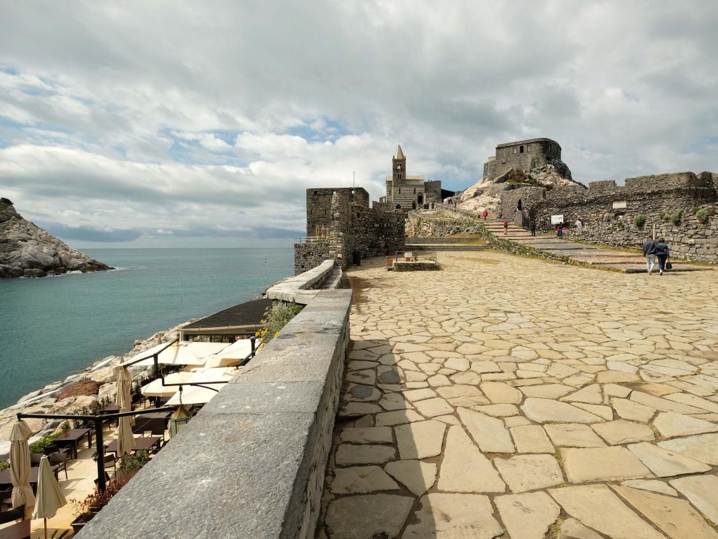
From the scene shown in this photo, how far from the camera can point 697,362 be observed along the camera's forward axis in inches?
172

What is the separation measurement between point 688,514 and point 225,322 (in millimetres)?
9915

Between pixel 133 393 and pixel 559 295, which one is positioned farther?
pixel 133 393

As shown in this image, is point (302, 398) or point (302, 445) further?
point (302, 398)

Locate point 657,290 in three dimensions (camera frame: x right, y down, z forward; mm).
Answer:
(8208, 594, 9418)

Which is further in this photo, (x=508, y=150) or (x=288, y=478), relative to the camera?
(x=508, y=150)

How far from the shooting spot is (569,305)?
25.6 feet

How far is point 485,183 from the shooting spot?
5270 centimetres

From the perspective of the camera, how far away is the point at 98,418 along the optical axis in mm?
4225

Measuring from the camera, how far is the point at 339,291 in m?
5.72

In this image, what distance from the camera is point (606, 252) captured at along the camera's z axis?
61.7 ft

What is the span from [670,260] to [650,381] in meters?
16.3

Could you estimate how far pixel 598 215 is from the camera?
2269cm

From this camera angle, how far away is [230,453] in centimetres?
156

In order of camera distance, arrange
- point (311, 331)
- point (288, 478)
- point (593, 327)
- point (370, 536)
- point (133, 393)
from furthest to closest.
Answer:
point (133, 393)
point (593, 327)
point (311, 331)
point (370, 536)
point (288, 478)

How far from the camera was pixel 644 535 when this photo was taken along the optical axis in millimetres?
1952

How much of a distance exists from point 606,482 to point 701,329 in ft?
17.3

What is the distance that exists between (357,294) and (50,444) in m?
7.59

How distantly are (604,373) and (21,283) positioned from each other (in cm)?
7492

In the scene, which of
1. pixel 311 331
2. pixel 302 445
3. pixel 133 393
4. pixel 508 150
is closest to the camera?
pixel 302 445

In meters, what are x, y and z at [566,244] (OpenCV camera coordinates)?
(12.80, -1.51, 21.30)

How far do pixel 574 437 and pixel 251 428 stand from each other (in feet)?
8.81

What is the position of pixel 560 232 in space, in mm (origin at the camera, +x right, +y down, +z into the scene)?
(14405, -2601, 24657)
